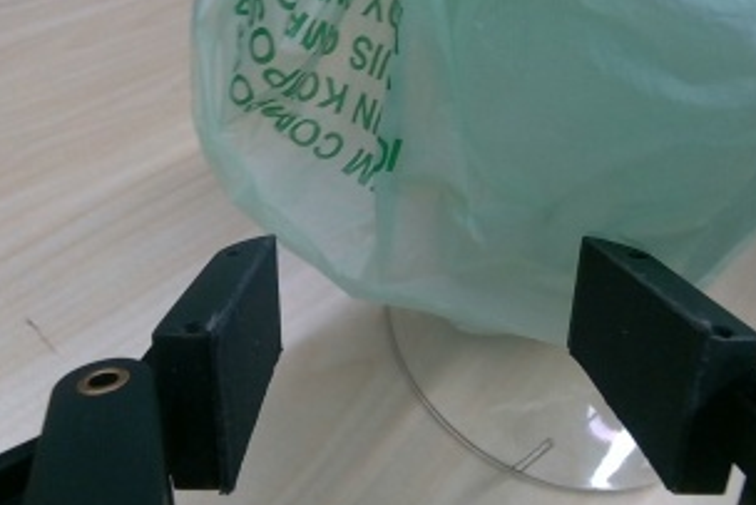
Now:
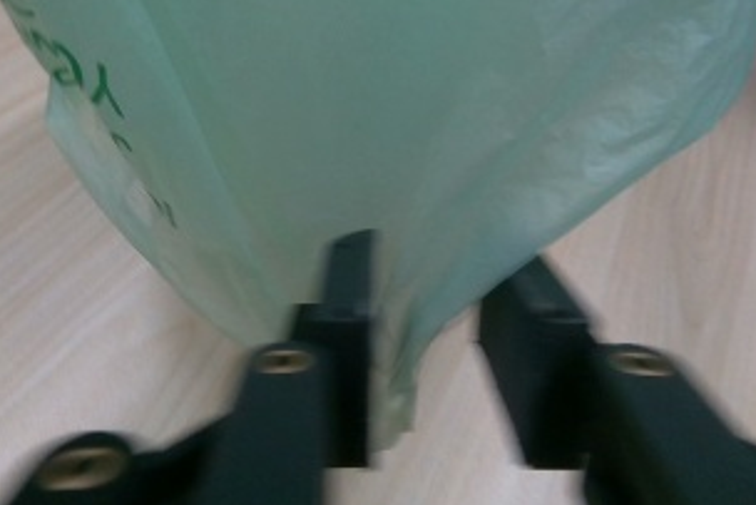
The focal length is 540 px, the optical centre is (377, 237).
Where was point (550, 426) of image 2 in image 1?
on the gripper
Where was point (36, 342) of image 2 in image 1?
hidden
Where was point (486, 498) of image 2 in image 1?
out of view
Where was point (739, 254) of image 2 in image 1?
out of view
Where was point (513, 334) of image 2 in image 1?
on the gripper
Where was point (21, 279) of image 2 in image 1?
hidden
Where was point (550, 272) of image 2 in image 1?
on the gripper
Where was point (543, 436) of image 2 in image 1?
on the gripper
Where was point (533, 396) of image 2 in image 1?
on the gripper
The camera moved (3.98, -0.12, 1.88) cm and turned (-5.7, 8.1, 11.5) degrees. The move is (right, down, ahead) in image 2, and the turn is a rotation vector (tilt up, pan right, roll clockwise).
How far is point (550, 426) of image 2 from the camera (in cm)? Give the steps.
Match in image 1: it moves with the camera, so can't triangulate
Depth by eye ≈ 7.8 cm
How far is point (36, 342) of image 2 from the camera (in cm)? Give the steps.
Match in image 1: hidden, so can't triangulate
Depth by eye ≈ 17.6 cm
